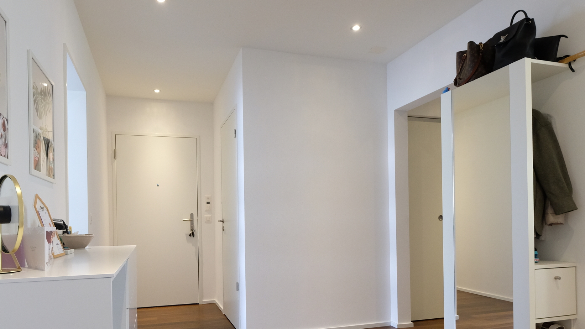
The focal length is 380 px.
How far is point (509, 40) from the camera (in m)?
2.038
